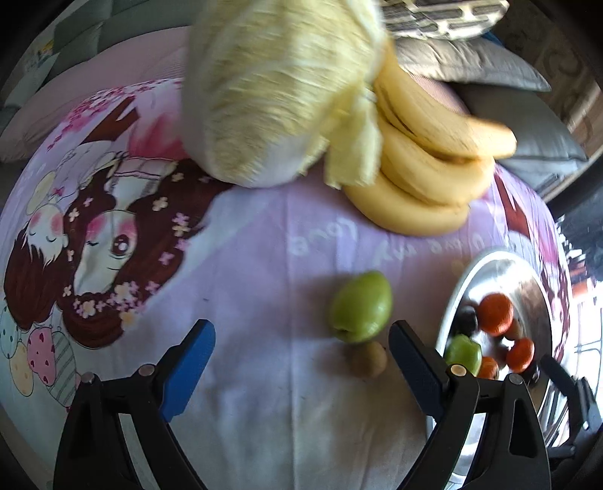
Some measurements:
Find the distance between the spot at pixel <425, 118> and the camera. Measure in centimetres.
11.3

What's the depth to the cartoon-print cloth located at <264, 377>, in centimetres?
13.2

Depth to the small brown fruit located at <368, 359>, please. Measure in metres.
0.130

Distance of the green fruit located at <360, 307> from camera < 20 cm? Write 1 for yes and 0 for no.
1

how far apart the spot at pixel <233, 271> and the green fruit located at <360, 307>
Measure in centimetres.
8.6

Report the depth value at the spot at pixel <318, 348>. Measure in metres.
0.143

